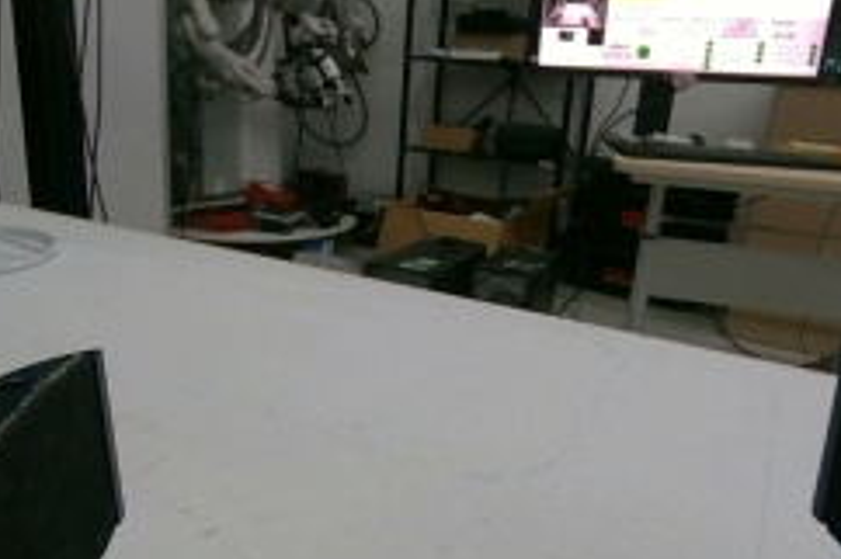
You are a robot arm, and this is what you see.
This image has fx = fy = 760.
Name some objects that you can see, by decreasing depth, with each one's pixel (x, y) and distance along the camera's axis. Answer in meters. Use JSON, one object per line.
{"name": "cardboard box", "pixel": [436, 137], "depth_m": 3.200}
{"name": "cardboard box", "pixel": [516, 46], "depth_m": 3.038}
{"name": "white desk", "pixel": [245, 237], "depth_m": 3.032}
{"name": "cardboard box", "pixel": [498, 223], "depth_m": 2.587}
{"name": "black box", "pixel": [519, 279], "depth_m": 1.802}
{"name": "black box", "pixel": [432, 262], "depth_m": 1.767}

